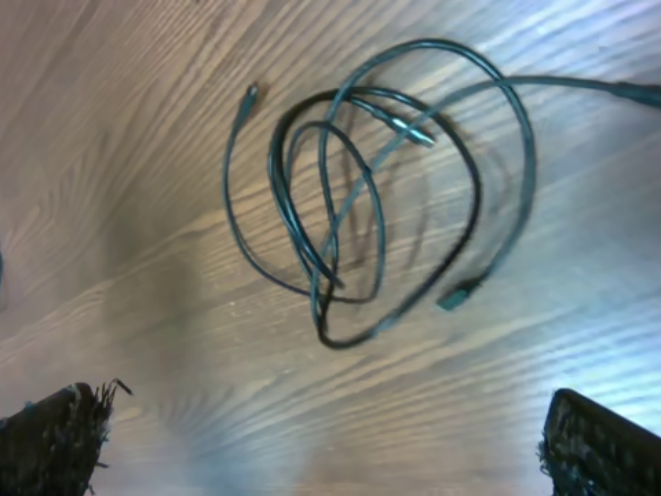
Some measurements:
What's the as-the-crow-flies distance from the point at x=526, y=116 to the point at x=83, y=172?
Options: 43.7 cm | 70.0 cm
43.7 cm
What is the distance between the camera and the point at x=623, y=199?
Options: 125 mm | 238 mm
238 mm
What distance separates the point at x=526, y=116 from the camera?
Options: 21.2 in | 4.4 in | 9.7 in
9.7 in
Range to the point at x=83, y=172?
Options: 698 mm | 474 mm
474 mm
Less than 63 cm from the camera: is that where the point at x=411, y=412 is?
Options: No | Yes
Yes
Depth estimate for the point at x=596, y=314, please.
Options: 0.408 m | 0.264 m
0.264 m
